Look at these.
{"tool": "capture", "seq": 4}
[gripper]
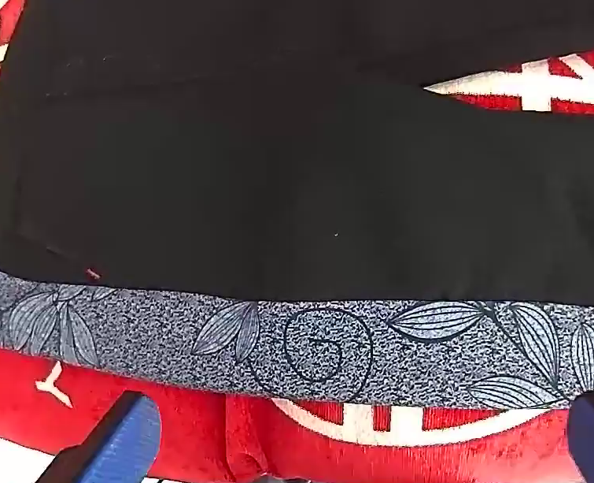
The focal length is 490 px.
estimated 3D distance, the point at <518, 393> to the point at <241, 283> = 17.1 centimetres.
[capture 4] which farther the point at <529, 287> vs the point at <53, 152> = The point at <53, 152>.
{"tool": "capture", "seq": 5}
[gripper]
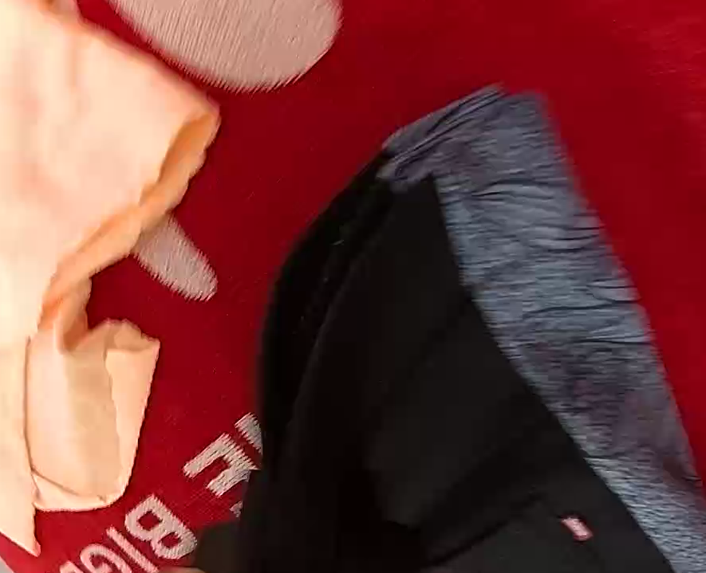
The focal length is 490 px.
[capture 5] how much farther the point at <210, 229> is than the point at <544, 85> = 2.8 centimetres.
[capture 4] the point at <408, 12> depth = 25.9 centimetres.
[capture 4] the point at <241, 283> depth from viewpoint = 28.0 centimetres.
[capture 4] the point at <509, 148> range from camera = 24.4 centimetres.
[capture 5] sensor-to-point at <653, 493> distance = 16.7 centimetres.
